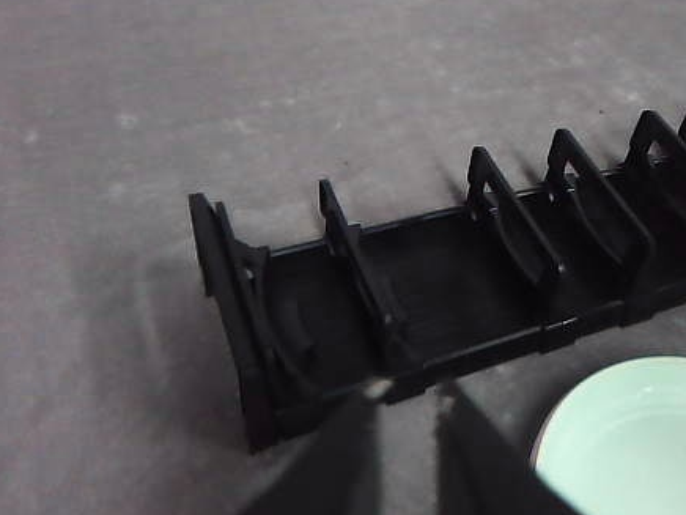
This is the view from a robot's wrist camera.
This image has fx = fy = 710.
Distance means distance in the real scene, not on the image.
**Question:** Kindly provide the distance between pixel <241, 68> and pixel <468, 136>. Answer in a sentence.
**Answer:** Pixel <241, 68> and pixel <468, 136> sit about 19.4 cm from each other.

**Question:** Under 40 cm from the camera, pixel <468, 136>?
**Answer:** Nope.

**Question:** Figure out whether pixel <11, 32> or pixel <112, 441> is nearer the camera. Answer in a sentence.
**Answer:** Comparing pixel <112, 441> with pixel <11, 32>, the nearer to the camera is pixel <112, 441>.

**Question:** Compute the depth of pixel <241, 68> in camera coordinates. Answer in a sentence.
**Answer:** The distance from the camera to pixel <241, 68> comes out to 59.1 cm.

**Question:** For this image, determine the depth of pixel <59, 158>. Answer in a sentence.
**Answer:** The camera sees pixel <59, 158> at a depth of 51.6 cm.

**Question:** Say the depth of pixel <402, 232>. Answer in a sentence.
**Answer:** The depth of pixel <402, 232> is 47.5 cm.

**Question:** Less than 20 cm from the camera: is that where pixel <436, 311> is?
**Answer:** Nope.

